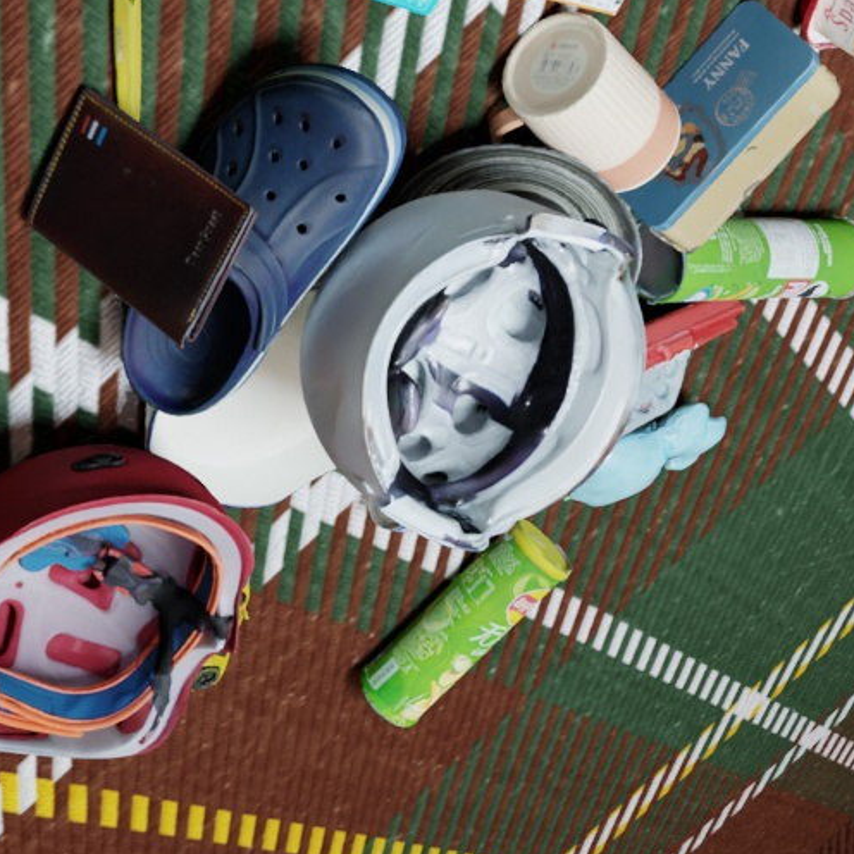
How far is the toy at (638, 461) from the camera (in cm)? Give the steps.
Opposite edges: (568, 497), (723, 417)
Actual size across the line of sight: about 15.9 cm
Apparent size = sqrt((723 - 568)^2 + (497 - 417)^2) = 174 px
Focal length: about 1580 px
Depth = focal length * actual size / apparent size = 1580 * 15.9 / 174 = 144.4 cm
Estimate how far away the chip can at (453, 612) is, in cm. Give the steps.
Opposite edges: (372, 709), (553, 542)
Actual size across the line of sight: about 22.6 cm
Apparent size = sqrt((553 - 372)^2 + (709 - 542)^2) = 246 px
Depth = focal length * actual size / apparent size = 1580 * 22.6 / 246 = 145.2 cm
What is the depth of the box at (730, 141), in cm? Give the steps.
Opposite edges: (802, 37), (638, 219)
Actual size across the line of sight: about 17.6 cm
Apparent size = sqrt((802 - 638)^2 + (219 - 37)^2) = 245 px
Depth = focal length * actual size / apparent size = 1580 * 17.6 / 245 = 113.5 cm
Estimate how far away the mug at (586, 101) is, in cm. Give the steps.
Opposite edges: (504, 60), (679, 138)
Actual size across the line of sight: about 12.8 cm
Apparent size = sqrt((679 - 504)^2 + (138 - 60)^2) = 192 px
Depth = focal length * actual size / apparent size = 1580 * 12.8 / 192 = 105.3 cm
